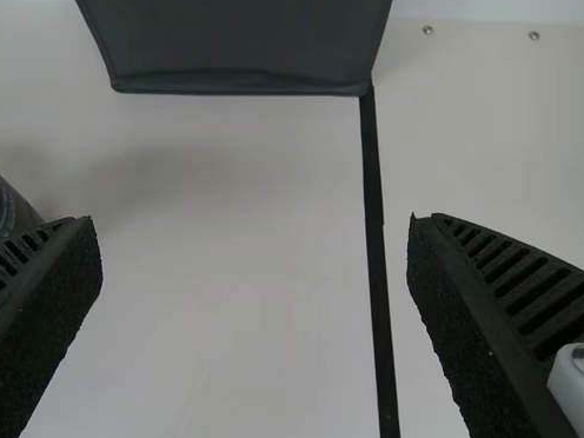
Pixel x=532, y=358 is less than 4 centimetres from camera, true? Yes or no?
No.

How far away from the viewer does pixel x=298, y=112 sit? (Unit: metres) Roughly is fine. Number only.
0.52

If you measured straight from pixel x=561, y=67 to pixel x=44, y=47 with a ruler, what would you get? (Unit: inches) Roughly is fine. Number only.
25

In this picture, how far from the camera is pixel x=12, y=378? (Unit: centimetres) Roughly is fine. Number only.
8

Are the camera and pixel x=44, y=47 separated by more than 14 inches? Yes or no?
Yes.

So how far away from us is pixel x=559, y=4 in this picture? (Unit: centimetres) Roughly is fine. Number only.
57

